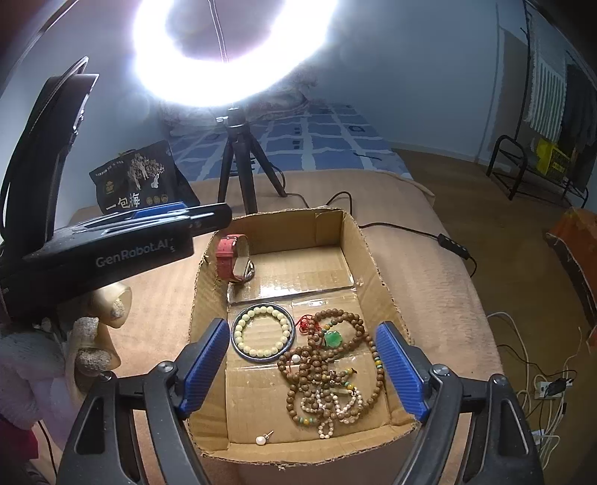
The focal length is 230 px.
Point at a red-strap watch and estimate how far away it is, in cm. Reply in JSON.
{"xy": [235, 263], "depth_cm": 24.9}
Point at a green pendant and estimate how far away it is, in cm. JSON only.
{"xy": [332, 338], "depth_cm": 22.9}
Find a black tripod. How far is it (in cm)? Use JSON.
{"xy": [238, 164], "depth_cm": 29.9}
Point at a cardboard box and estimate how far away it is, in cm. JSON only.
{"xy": [369, 257], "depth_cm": 23.3}
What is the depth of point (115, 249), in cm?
6.8
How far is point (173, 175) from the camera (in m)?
0.336
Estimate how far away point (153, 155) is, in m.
0.311
